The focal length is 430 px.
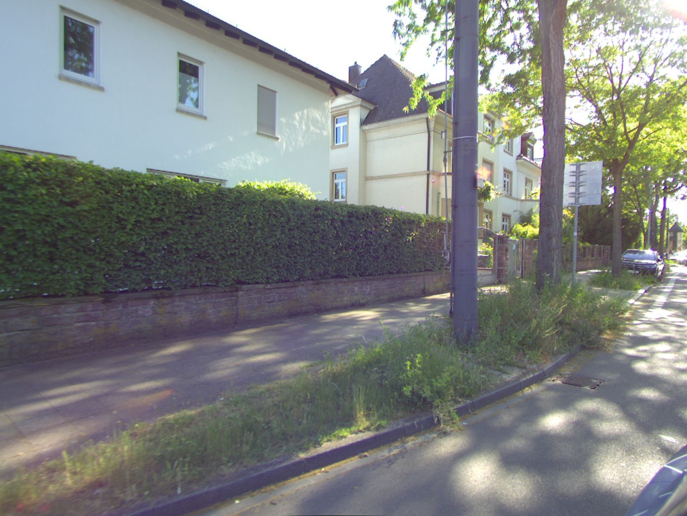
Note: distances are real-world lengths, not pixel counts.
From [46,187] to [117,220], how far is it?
828 millimetres

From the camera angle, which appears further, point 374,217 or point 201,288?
point 374,217

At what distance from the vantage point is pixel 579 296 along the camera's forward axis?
8.42m

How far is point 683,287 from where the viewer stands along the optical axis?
58.7 feet

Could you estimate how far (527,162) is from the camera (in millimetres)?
33845

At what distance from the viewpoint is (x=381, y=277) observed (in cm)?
985

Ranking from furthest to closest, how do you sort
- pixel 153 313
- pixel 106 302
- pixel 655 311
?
pixel 655 311, pixel 153 313, pixel 106 302

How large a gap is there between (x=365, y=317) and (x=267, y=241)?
2217 mm

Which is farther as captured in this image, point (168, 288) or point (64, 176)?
point (168, 288)

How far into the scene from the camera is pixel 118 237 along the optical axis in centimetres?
517

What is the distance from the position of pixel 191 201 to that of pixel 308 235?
94.3 inches

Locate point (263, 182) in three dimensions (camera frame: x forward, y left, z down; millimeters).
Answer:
(11957, 2263, -2035)

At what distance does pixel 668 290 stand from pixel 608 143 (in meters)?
5.95

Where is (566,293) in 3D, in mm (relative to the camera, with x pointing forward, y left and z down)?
(8303, -4289, 651)

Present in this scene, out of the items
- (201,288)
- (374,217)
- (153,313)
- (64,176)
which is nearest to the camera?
(64,176)

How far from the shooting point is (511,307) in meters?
7.40

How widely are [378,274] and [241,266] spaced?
12.3 ft

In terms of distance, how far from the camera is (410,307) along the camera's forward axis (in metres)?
9.18

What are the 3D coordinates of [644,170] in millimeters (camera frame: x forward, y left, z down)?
(26608, -18546, -5177)

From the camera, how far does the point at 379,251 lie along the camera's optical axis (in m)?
9.62

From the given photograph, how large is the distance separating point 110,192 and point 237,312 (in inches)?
100

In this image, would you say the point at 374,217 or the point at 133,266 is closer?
the point at 133,266

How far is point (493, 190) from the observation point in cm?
2905
